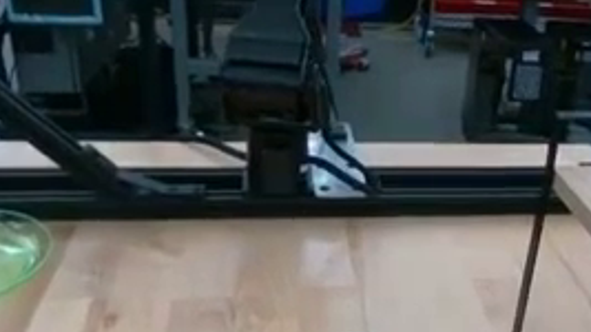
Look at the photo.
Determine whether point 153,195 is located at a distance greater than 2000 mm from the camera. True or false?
False
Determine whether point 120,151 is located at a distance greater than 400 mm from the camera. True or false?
True
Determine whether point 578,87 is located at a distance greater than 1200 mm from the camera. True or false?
True
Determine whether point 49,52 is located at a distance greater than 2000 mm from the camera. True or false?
True
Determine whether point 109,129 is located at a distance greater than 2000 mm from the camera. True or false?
True
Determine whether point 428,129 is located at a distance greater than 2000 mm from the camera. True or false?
True
